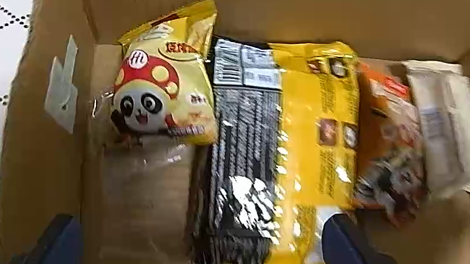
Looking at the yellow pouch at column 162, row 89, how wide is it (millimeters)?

49 millimeters

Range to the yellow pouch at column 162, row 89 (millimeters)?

198 millimeters

